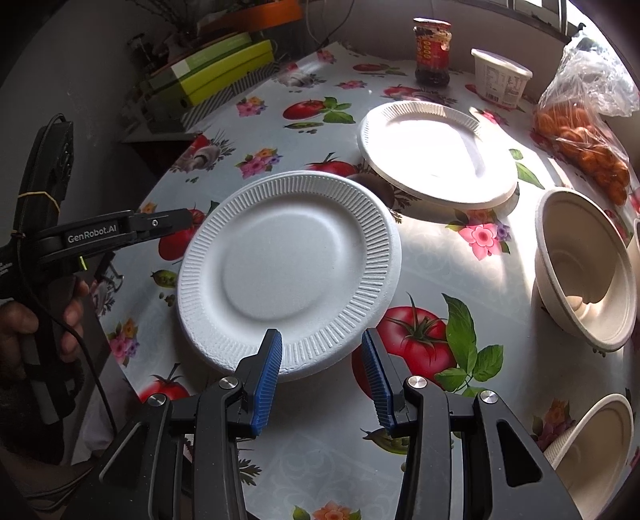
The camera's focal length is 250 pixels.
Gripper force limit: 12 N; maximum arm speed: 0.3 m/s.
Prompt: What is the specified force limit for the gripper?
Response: 12 N

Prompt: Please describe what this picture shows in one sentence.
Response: Two gripping devices are held near a table with a floral and tomato-patterned covering, on which there are white plates, pale bowls, a jar, a white tub and a clear plastic bag of orange-brown items.

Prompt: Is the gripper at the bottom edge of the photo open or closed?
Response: It is open.

Prompt: From the camera, how far is the point at (303, 326)?
Response: 0.15 meters

Prompt: quick q: the point at (522, 192) under 0.4 meters from the cam?
Response: yes

Prompt: Which sits further from the lens, the point at (359, 322) or the beige paper plate at (436, 156)?
Response: the beige paper plate at (436, 156)

